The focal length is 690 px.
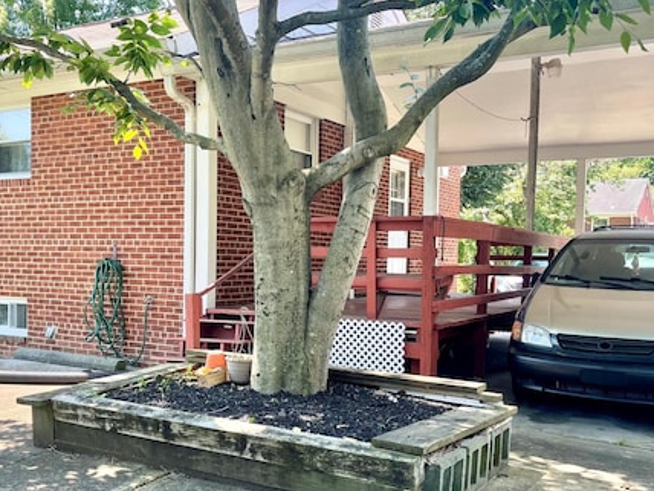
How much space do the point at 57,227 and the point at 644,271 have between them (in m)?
6.76

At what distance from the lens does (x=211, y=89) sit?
463cm

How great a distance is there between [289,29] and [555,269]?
3.84m

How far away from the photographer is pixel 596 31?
6.25 m

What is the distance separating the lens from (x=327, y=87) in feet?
29.9

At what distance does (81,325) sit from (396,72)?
15.9 feet

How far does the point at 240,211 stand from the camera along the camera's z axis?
8.22 meters

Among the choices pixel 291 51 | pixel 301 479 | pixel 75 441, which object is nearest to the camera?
pixel 301 479

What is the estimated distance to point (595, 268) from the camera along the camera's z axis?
675cm

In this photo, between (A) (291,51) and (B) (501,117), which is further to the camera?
(B) (501,117)

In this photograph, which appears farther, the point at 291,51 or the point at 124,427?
the point at 291,51

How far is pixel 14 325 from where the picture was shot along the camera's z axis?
30.1ft

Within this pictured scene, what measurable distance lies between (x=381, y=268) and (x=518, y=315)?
3.75 meters

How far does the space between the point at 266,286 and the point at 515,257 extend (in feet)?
17.5

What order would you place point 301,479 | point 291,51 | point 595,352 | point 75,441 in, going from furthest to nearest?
point 291,51
point 595,352
point 75,441
point 301,479

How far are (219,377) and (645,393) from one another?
130 inches

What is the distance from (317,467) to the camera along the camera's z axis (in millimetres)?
3713

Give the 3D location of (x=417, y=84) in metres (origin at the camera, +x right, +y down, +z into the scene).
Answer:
(1.00, -1.77, 7.76)

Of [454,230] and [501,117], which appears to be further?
[501,117]

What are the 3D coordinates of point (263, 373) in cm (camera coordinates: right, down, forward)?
(-45, 92, 488)

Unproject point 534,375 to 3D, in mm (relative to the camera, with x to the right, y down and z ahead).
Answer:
(1726, 1087, 5791)

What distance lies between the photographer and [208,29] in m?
4.50

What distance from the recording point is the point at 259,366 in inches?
194
